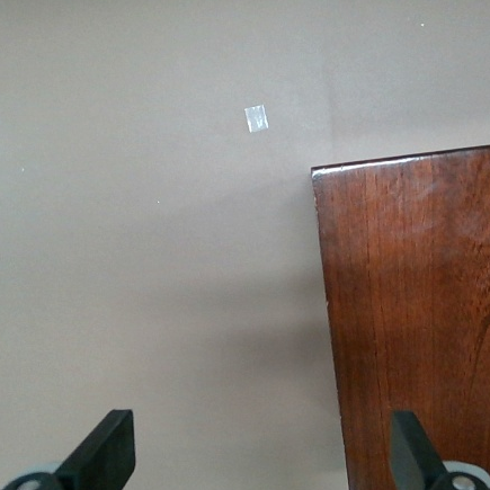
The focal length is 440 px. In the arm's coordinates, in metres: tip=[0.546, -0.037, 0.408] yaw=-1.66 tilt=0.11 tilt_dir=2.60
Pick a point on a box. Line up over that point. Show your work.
Box: pixel (489, 320)
Spot straight below the gripper: (298, 244)
Gap right in the image ≈ 0.166 m
Gap up in the image ≈ -0.032 m
Image right, in the arm's axes = (cos(yaw), sin(yaw)) = (cos(-1.66), sin(-1.66)) = (-0.089, -0.996)
Image up, in the arm's axes = (-sin(yaw), cos(yaw)) = (0.996, -0.089)
Move = gap right × image right + gap up × image up = 0.166 × (-0.089, -0.996) + (-0.032) × (0.996, -0.089) = (-0.047, -0.162) m
Target = tip + move = (0.546, -0.037) + (-0.047, -0.162) = (0.499, -0.199) m
Distance to move = √((-0.047)² + (-0.162)²) = 0.169 m
Lined up already (within 0.02 m)? 0.169 ≥ 0.02, so no
